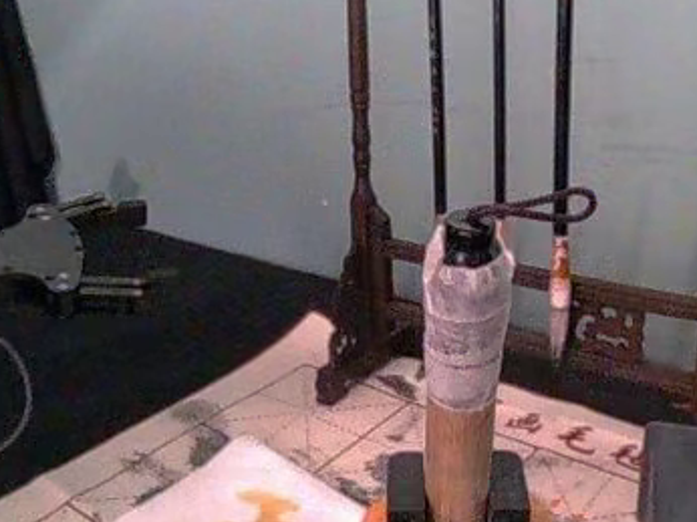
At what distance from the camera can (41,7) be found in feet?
3.201

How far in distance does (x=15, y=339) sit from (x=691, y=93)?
0.581 metres

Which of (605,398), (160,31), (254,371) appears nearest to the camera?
(605,398)

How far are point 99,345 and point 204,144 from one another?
26.2 centimetres

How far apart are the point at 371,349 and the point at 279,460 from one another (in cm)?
12.0

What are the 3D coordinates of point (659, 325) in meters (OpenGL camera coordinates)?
(0.227, -0.047, -0.563)

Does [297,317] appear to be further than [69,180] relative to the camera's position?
No

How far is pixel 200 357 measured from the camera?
645 mm

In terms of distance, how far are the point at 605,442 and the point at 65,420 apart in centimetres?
36.5

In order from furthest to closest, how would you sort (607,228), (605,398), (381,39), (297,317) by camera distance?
(297,317) > (381,39) > (607,228) > (605,398)

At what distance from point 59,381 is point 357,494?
11.13 inches

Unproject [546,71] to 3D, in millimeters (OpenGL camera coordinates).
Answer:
(145, 138, -563)

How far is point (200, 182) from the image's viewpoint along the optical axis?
0.881 meters

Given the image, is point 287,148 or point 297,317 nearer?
point 297,317

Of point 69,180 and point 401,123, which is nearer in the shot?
point 401,123

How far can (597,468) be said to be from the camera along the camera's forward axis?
464 mm

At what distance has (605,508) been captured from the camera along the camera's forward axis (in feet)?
1.405

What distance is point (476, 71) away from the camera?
1.979ft

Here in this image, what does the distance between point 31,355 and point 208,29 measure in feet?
1.143

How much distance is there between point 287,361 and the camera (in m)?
0.624

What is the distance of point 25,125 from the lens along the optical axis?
1.032m

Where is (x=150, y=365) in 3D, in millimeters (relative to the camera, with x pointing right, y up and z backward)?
(-154, -81, -642)

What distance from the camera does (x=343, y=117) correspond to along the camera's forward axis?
710 mm
